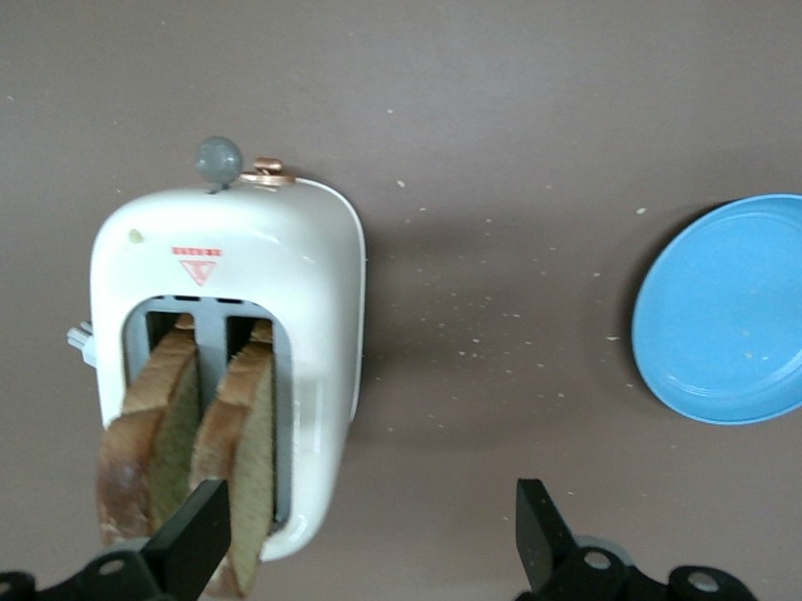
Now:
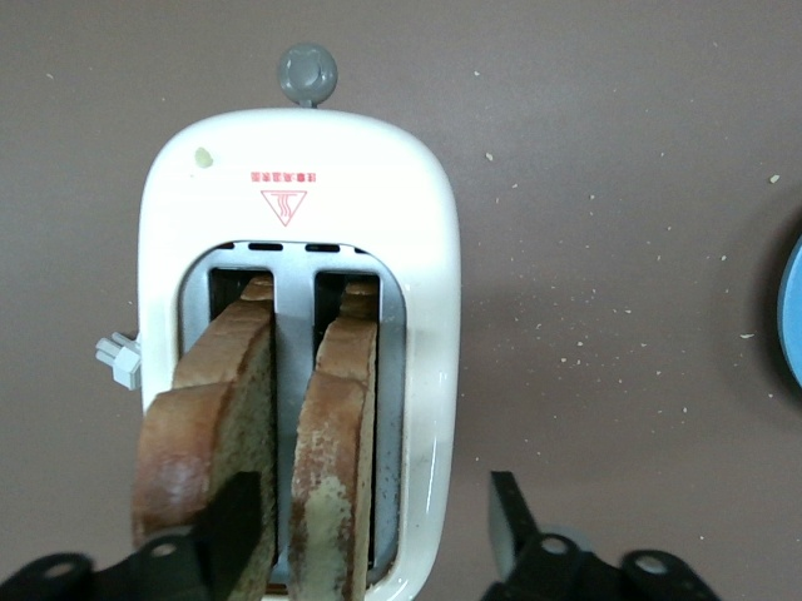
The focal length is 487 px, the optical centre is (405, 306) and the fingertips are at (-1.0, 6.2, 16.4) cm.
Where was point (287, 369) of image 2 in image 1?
[209, 384]
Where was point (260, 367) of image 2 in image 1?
[188, 386]
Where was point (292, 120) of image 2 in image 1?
[202, 208]
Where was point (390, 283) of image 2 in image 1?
[279, 328]
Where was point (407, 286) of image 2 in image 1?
[292, 331]
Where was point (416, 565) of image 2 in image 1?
[306, 518]
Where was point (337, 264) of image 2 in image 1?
[241, 312]
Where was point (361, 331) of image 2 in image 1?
[253, 366]
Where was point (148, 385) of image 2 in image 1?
[104, 396]
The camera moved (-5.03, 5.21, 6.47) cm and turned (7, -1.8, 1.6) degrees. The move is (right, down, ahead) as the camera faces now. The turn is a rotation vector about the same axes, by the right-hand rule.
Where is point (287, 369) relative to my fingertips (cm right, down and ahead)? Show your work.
Same point in image 1: (209, 384)
Lens distortion: small
Without the rotation = (209, 384) rotated by (-7, 1.8, -1.6) degrees = (224, 451)
Shift in y = 451 - 369 = 82 px
Pixels from centre = 451 - 306 = 145 px
Depth = (focal length * move down - pixels from centre * move ahead) / shift = (487 * 5.21 - 145 * 6.47) / 82 = (2537.27 - 938.15) / 82 = 1599.12 / 82 = 19.5 cm
Right of the camera = (x - centre x) * depth / focal length = (287 - 405) * 19.5 / 487 = -4.7 cm
Down from the camera = (y - centre y) * depth / focal length = (369 - 306) * 19.5 / 487 = 2.5 cm
From the fingertips = (right, down, depth) - fingertips = (-4.7, 2.5, 19.5) - (-1.0, 6.2, 16.4) = (-3.7, -3.7, 3.1) cm
Would the fingertips close on that exact spot? no
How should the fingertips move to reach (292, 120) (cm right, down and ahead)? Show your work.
Same point in image 1: (202, 208)
Lens distortion: small
Without the rotation = (202, 208) rotated by (-7, 1.8, -1.6) degrees = (221, 275)
Shift in y = 275 - 120 = 155 px
Pixels from centre = 275 - 306 = -31 px
Depth = (focal length * move down - pixels from centre * move ahead) / shift = (487 * 5.21 - (-31) * 6.47) / 155 = (2537.27 - (-200.57)) / 155 = 2737.84 / 155 = 17.7 cm
Right of the camera = (x - centre x) * depth / focal length = (292 - 405) * 17.7 / 487 = -4.1 cm
Down from the camera = (y - centre y) * depth / focal length = (120 - 306) * 17.7 / 487 = -6.8 cm
From the fingertips = (right, down, depth) - fingertips = (-4.1, -6.8, 17.7) - (-1.0, 6.2, 16.4) = (-3.1, -13.0, 1.3) cm
Would the fingertips close on that exact spot? no
